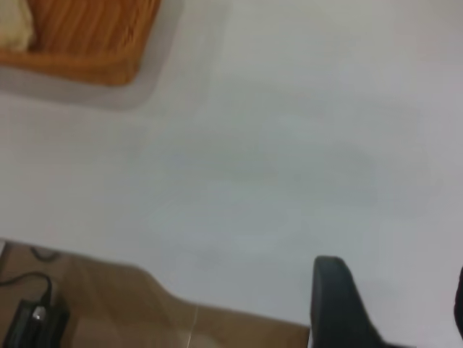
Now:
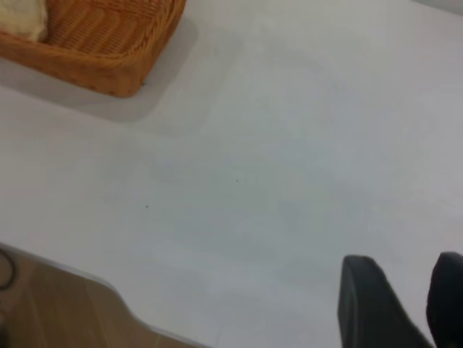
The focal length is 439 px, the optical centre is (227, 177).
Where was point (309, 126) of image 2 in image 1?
[306, 84]
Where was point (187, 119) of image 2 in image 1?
[186, 98]
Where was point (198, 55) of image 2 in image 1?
[186, 27]
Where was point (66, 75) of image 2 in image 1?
[62, 76]
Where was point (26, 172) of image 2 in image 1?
[46, 177]
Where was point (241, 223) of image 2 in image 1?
[251, 194]
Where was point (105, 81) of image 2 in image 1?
[100, 77]
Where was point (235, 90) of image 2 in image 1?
[228, 59]
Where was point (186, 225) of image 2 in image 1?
[200, 204]
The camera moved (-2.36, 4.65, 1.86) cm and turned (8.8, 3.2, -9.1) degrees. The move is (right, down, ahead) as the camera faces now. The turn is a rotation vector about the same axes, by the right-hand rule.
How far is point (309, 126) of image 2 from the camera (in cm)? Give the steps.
Match in image 1: (306, 84)
Lens distortion: small
With the camera's turn undone = (306, 84) rotated by (-8.8, -3.2, 9.1) degrees = (288, 164)
Parallax in y = 164 - 126 = 38 px
Pixels from centre = 164 - 177 = -13 px
Depth = (focal length × move down - pixels from centre × move ahead) / parallax = (439 × 4.65 - (-13) × 1.86) / 38 = (2041.35 - (-24.18)) / 38 = 2065.53 / 38 = 54.4 cm
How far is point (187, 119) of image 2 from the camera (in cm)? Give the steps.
Match in image 1: (186, 98)
Lens distortion: small
With the camera's turn undone = (186, 98) rotated by (-8.8, -3.2, 9.1) degrees = (170, 158)
Parallax in y = 158 - 119 = 39 px
Pixels from centre = 158 - 177 = -19 px
Depth = (focal length × move down - pixels from centre × move ahead) / parallax = (439 × 4.65 - (-19) × 1.86) / 39 = (2041.35 - (-35.34)) / 39 = 2076.69 / 39 = 53.2 cm
